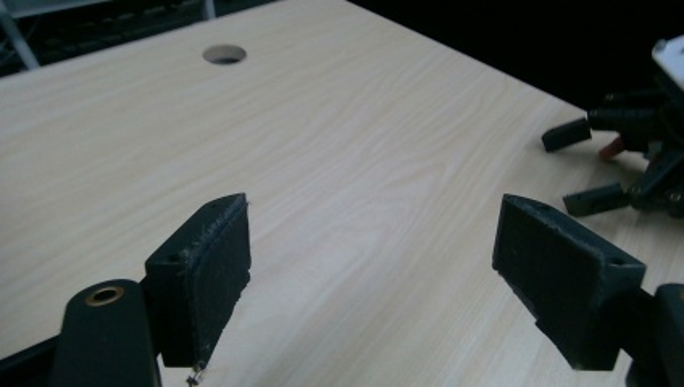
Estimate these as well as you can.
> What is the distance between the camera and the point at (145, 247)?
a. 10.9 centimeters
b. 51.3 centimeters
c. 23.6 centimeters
c.
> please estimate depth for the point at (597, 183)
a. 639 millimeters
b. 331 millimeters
b.
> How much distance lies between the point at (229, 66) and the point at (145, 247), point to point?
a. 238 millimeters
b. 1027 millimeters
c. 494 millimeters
a.
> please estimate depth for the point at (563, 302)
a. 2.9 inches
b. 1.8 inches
a.
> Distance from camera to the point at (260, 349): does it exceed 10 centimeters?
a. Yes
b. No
a.
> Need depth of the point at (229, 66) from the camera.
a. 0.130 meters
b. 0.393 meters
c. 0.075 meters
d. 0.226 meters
b.
